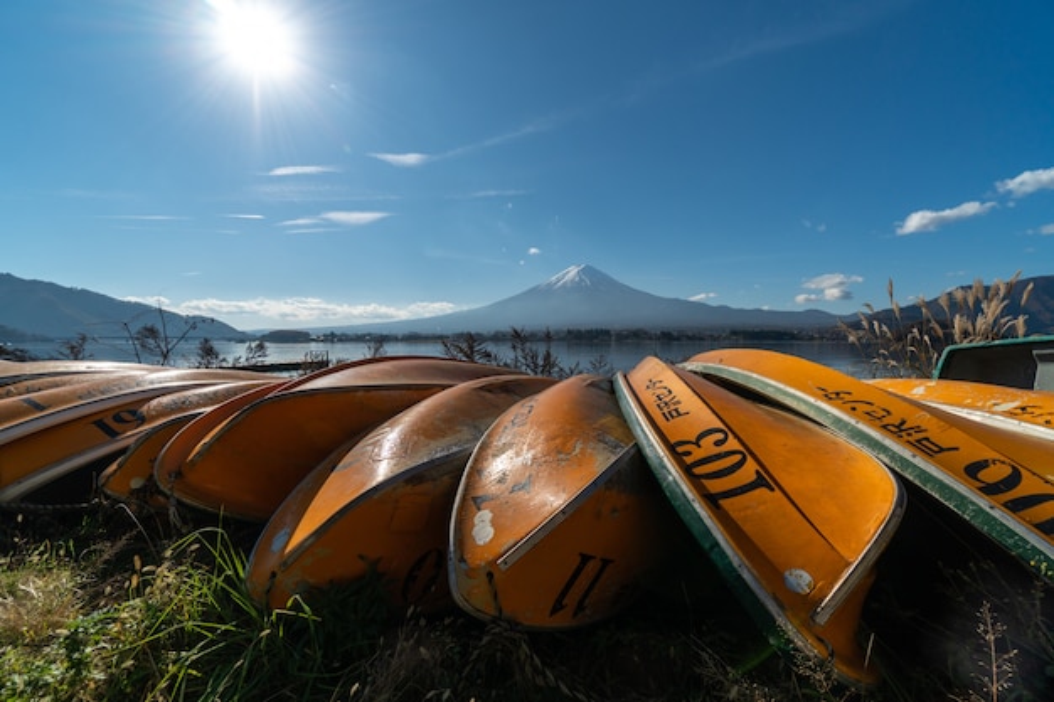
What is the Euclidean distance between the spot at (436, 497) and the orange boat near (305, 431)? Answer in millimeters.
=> 1038 mm.
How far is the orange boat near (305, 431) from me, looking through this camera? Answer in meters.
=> 3.343 m.
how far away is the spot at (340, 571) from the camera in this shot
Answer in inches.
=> 104.7 in.
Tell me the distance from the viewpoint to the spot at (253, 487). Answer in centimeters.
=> 319.9 cm.
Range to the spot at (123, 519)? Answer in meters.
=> 3.365 m.
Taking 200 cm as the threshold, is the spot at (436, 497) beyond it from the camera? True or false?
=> True.
